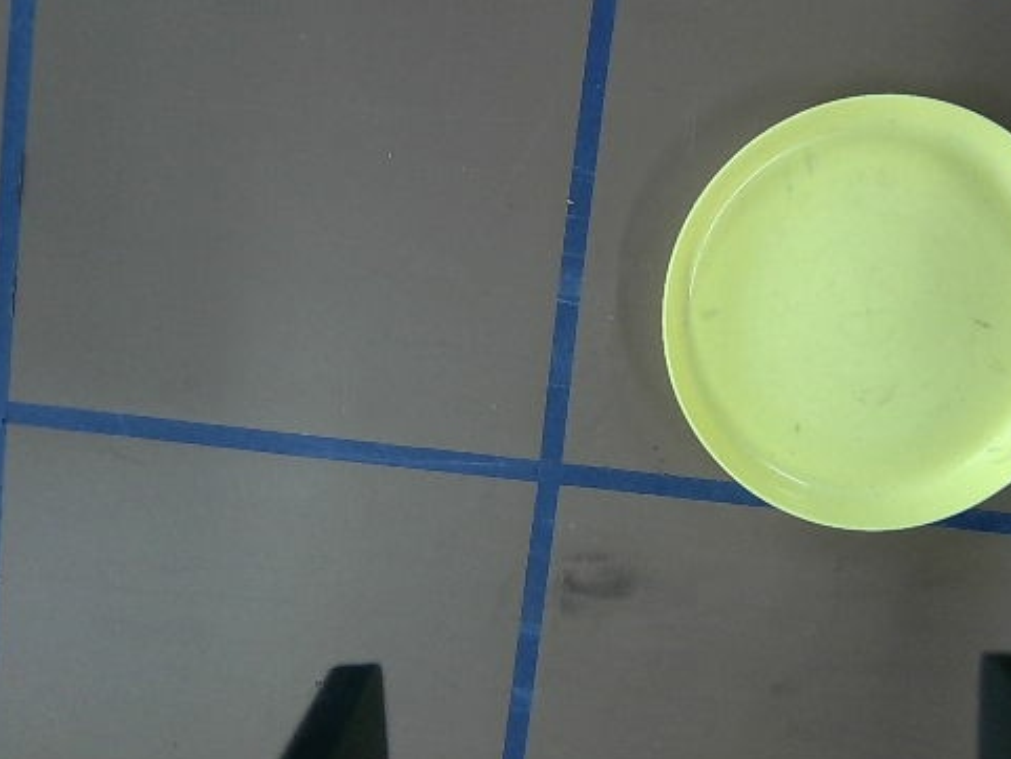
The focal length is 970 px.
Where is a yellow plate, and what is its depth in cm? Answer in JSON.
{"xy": [883, 312], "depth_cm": 42.7}
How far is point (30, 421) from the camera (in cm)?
42.8
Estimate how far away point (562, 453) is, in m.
0.434
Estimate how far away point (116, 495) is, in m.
0.433
